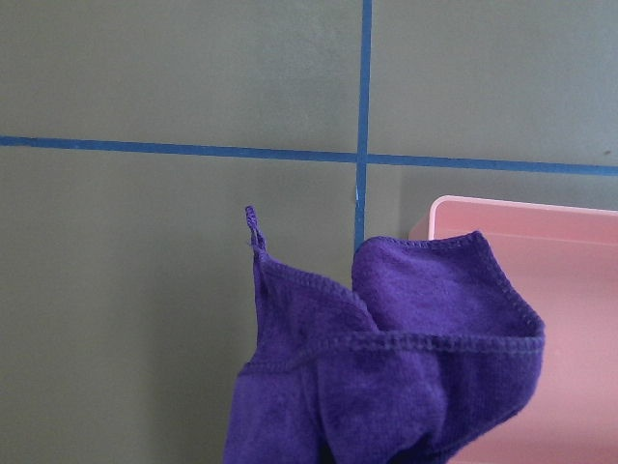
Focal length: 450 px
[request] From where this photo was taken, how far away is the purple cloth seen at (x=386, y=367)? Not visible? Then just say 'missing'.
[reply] ~15.9 centimeters.
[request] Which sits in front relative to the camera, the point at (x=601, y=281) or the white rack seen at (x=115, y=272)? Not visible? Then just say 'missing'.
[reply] missing
